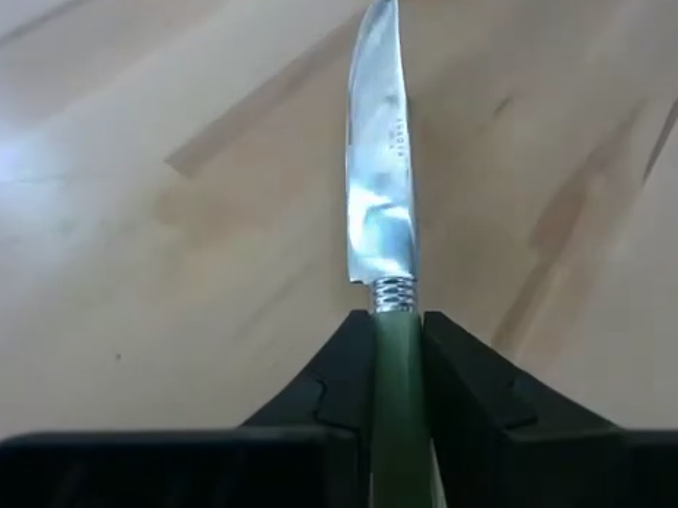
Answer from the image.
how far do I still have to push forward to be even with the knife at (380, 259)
Around 1.1 cm to go.
